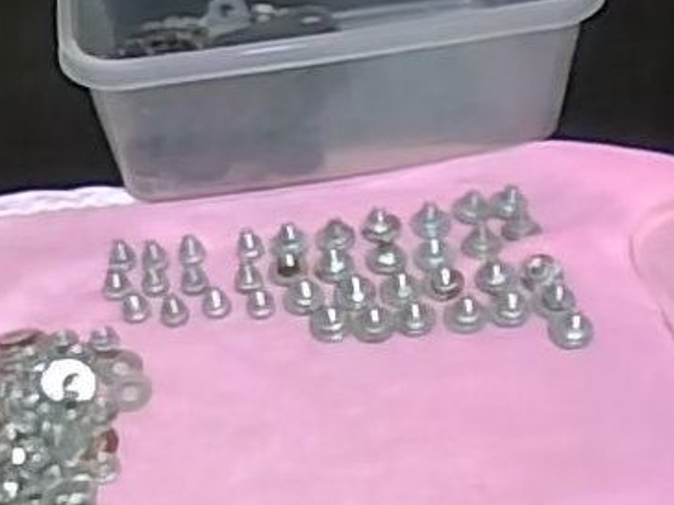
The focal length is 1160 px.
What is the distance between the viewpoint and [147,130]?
56.4 centimetres

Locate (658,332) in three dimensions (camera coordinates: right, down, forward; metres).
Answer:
(0.132, 0.033, 0.480)

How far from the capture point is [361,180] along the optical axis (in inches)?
21.70

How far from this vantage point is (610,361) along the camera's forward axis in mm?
473

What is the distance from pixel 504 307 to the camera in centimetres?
49.1

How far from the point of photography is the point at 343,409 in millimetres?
465

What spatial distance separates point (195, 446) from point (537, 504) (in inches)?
5.27

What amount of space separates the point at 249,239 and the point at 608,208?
161mm

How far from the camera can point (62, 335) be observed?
49.4cm

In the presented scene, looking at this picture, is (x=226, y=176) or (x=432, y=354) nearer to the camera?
(x=432, y=354)

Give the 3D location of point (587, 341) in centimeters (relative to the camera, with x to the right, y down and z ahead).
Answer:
(10.3, 3.7, 48.0)

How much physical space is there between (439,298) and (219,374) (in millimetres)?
99

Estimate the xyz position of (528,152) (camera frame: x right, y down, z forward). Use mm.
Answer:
(89, -46, 538)

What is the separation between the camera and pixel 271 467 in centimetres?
44.9

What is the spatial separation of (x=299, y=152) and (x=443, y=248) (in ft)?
0.294

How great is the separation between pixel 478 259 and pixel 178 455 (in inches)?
6.18

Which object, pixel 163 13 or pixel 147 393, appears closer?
pixel 147 393

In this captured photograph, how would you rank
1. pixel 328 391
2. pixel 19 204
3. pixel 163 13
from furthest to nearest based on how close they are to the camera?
1. pixel 163 13
2. pixel 19 204
3. pixel 328 391

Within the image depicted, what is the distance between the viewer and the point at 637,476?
1.440 feet

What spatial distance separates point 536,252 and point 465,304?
4.2 centimetres

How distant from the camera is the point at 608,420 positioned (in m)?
0.454

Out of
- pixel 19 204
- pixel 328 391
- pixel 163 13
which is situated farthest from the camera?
pixel 163 13
